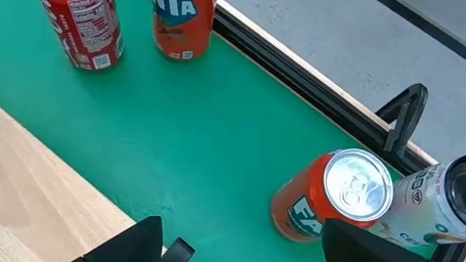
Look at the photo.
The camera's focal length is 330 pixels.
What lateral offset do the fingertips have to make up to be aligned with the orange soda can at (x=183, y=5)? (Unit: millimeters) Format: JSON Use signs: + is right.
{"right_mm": -40}
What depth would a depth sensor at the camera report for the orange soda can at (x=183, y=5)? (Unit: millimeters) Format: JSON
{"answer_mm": 306}
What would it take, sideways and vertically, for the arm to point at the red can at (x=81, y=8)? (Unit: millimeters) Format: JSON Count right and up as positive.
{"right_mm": -125, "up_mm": 90}
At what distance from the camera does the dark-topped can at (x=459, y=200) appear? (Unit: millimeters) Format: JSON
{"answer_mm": 214}
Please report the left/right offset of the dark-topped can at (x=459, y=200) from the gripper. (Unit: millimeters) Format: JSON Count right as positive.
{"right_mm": 148}
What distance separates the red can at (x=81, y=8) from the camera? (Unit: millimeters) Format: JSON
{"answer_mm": 282}
